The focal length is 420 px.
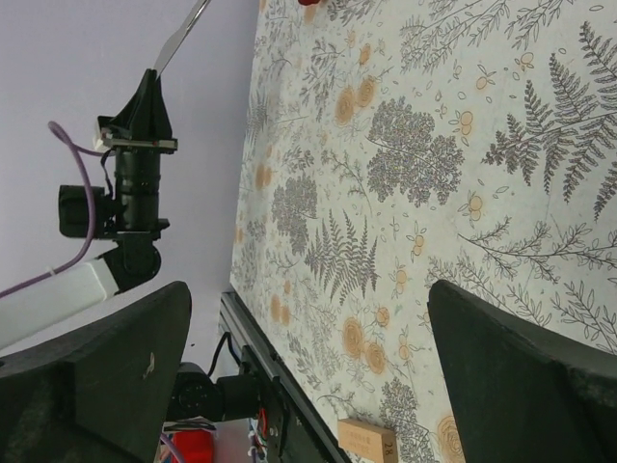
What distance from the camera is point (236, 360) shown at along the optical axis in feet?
2.52

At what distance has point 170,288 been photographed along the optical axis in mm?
130

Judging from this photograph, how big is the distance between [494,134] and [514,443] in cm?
22.0

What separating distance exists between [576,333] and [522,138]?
11.3cm

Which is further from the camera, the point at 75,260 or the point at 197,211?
the point at 197,211

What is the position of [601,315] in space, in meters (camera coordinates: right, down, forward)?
(0.143, 0.041, 0.200)

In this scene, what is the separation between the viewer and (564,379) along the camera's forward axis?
6.9 cm

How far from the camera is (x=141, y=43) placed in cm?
72.4

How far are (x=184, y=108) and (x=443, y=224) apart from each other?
0.62 metres

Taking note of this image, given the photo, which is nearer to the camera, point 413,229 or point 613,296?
point 613,296

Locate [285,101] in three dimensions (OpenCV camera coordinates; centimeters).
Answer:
(-3.2, -18.5, 59.8)

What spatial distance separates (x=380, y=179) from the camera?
0.38 meters

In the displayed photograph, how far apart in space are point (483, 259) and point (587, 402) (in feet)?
0.71

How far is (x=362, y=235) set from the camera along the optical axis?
1.307 feet

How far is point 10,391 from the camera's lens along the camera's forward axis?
6.1 centimetres

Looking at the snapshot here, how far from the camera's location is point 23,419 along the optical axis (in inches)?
2.50

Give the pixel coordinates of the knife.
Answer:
(181, 29)

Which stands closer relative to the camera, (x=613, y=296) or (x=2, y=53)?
(x=613, y=296)
